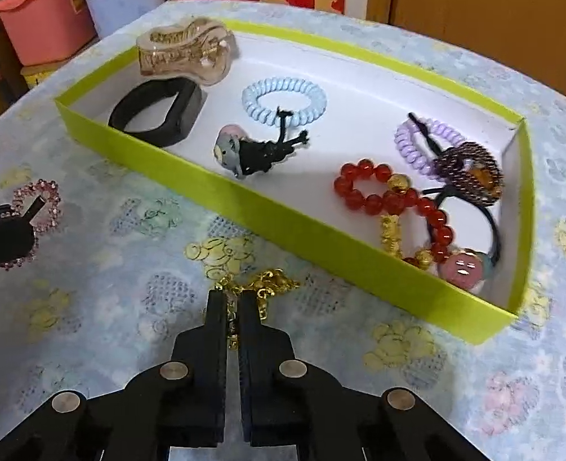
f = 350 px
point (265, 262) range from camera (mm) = 154
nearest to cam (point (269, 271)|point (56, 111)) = point (269, 271)
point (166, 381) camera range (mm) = 72
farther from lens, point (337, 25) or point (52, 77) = point (337, 25)
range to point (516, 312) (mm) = 109
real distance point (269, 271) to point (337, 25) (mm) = 292
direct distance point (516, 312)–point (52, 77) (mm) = 396
